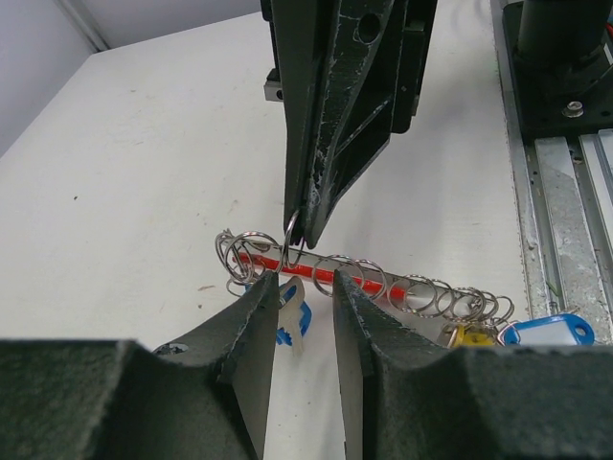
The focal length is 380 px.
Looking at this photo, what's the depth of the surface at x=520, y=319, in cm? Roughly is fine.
Roughly 22 cm
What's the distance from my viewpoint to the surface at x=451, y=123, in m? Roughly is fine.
Roughly 0.33 m
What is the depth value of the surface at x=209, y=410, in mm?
Roughly 53 mm
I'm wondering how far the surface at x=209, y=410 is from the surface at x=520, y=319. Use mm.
Roughly 221 mm
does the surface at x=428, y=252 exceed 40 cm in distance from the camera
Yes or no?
No
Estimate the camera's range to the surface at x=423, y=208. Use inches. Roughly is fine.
Roughly 11 in
